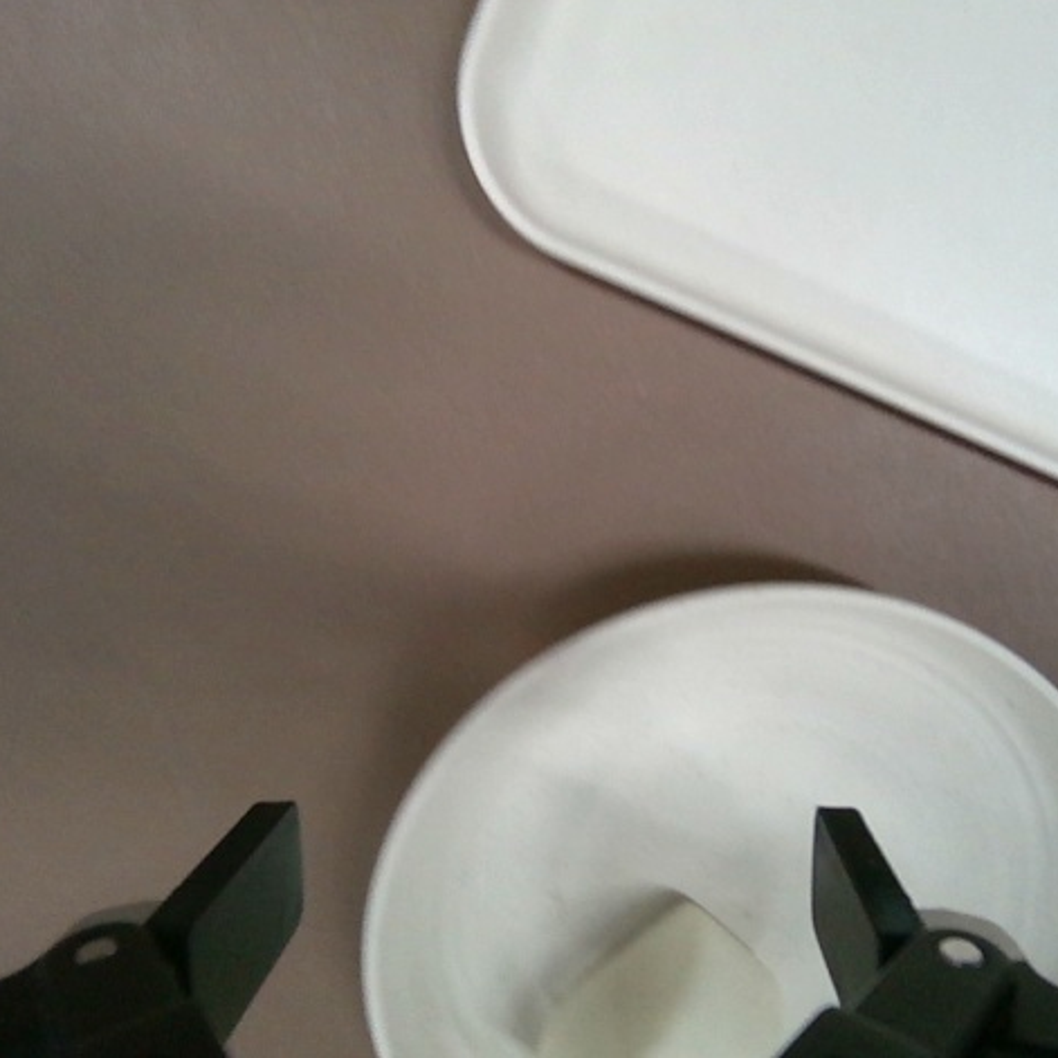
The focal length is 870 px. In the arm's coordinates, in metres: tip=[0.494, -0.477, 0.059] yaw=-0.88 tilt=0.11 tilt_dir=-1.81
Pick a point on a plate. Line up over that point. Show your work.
Plate: at (652, 767)
Going straight down, the gripper lands at: (555, 735)
Error right in the picture ≈ 0.025 m
Error up in the picture ≈ -0.012 m
Picture right, in the arm's axes = (cos(yaw), sin(yaw)) = (cos(-0.88), sin(-0.88)) = (0.637, -0.771)
Picture up, in the arm's axes = (-sin(yaw), cos(yaw)) = (0.771, 0.637)
Move = error right · picture right + error up · picture up = 0.025 · (0.637, -0.771) + (-0.012) · (0.771, 0.637) = (0.007, -0.027) m
Goal = tip + move = (0.494, -0.477) + (0.007, -0.027) = (0.501, -0.504) m
Length of the move = √(0.007² + (-0.027)²) = 0.028 m
Already lined up (within 0.02 m)? 0.028 ≥ 0.02, so no
